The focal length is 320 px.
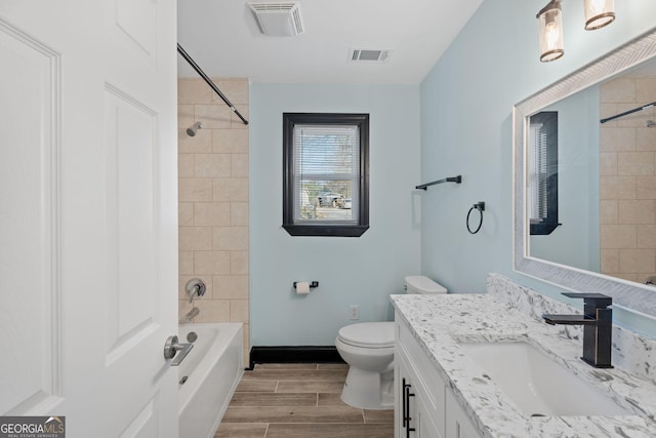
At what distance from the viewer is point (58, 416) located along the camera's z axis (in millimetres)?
556

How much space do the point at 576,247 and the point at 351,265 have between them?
181cm

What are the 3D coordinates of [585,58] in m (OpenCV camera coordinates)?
(0.82, -0.51, 1.03)

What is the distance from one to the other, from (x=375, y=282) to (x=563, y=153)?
184cm

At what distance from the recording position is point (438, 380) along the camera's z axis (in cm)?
93

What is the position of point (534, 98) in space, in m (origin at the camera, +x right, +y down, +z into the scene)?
(0.82, -0.47, 1.28)

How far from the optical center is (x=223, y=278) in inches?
104

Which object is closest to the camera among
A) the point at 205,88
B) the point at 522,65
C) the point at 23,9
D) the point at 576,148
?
the point at 23,9

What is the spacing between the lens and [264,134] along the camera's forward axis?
272cm

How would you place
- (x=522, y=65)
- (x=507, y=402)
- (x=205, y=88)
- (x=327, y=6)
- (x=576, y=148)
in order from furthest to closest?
(x=205, y=88) → (x=327, y=6) → (x=522, y=65) → (x=576, y=148) → (x=507, y=402)

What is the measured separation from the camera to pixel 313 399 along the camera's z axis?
7.11 ft

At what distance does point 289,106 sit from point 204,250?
1385mm

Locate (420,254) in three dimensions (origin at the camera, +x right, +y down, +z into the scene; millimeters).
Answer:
(786, 304, 2752)

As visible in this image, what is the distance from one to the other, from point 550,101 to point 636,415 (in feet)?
3.29

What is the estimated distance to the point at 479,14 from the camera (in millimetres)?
1725

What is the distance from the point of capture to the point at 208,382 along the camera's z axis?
5.87 ft

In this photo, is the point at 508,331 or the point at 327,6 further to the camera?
the point at 327,6

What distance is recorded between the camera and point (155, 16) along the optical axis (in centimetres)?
88

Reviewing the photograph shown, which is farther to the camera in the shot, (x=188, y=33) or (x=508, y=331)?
(x=188, y=33)

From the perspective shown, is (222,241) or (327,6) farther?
(222,241)

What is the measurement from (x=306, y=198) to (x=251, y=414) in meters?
1.61

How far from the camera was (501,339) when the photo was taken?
1.06 metres

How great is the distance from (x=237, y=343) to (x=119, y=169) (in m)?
2.05
